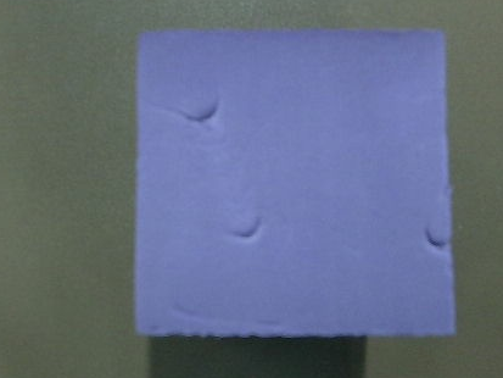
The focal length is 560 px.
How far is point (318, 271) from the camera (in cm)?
10.8
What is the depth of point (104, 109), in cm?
17.1
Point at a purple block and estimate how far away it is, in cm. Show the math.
Location: (294, 204)
Opposite edges: (138, 183), (447, 183)
Apparent size = 447 - 138 = 309 px
True size ≈ 6.0 cm
Depth = focal length × true size / apparent size = 560 × 6.0 / 309 = 10.9 cm
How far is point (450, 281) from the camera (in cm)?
10.7
